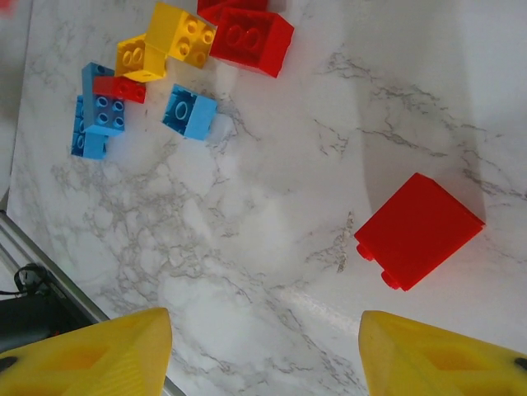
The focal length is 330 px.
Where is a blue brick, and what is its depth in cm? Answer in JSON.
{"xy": [191, 111], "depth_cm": 23.5}
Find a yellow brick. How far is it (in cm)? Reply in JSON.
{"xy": [140, 62], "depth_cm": 27.3}
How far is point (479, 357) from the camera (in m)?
0.07
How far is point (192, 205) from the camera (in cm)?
25.8
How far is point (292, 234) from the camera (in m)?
0.20
